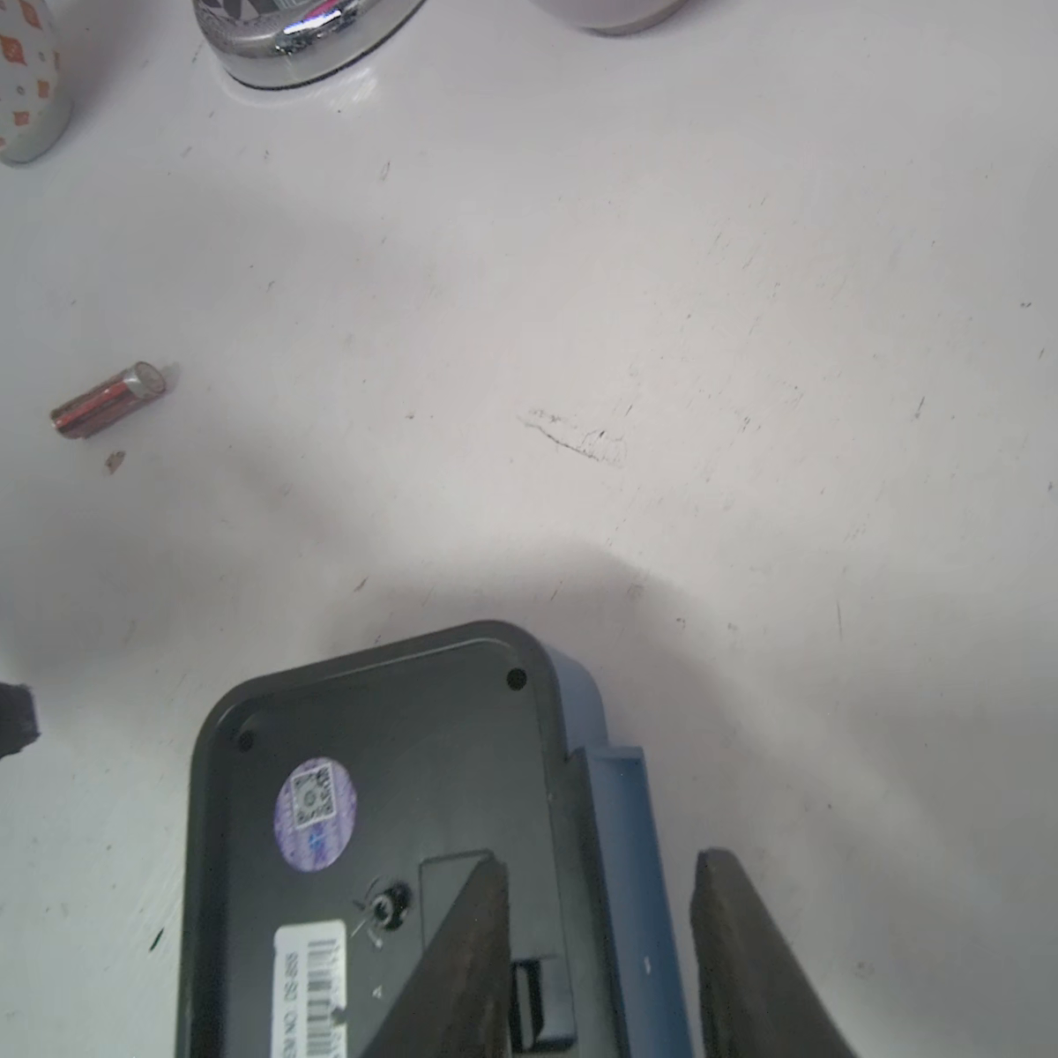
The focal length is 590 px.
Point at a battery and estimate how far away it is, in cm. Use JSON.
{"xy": [108, 399], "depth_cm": 25.3}
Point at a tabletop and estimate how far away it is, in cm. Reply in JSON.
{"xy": [865, 366], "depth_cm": 17.5}
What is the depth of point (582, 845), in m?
0.114
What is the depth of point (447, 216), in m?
0.243
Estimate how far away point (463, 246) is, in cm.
23.5
